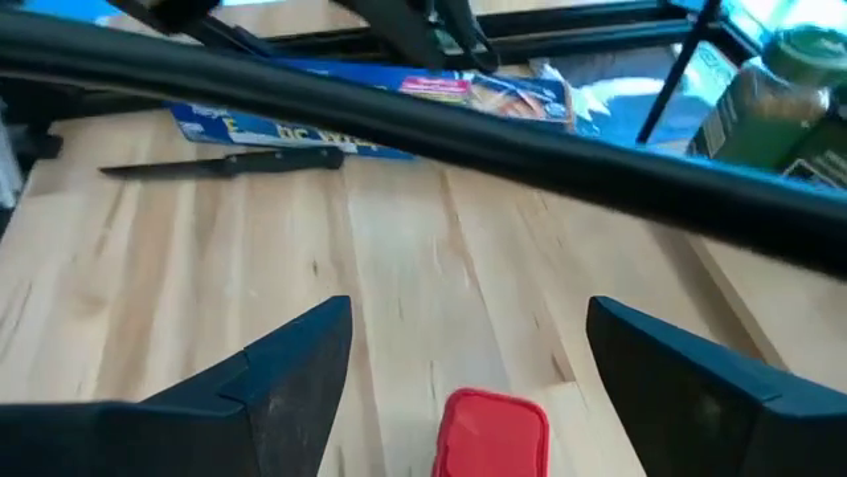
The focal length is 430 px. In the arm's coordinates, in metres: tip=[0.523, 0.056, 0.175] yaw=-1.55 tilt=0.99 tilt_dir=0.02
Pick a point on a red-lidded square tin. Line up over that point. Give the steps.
Red-lidded square tin: pixel (492, 427)
Going straight down, the gripper lands at: (453, 416)
Error right in the picture ≈ 0.017 m
Error up in the picture ≈ -0.004 m
Picture right, in the arm's axes = (cos(yaw), sin(yaw)) = (cos(-1.55), sin(-1.55)) = (0.021, -1.000)
Picture up, in the arm's axes = (-sin(yaw), cos(yaw)) = (1.000, 0.021)
Move = error right · picture right + error up · picture up = 0.017 · (0.021, -1.000) + (-0.004) · (1.000, 0.021) = (-0.004, -0.017) m
Target = tip + move = (0.523, 0.056) + (-0.004, -0.017) = (0.519, 0.039) m
Length of the move = √((-0.004)² + (-0.017)²) = 0.017 m
Already lined up (within 0.02 m)? 0.017 < 0.02, so yes
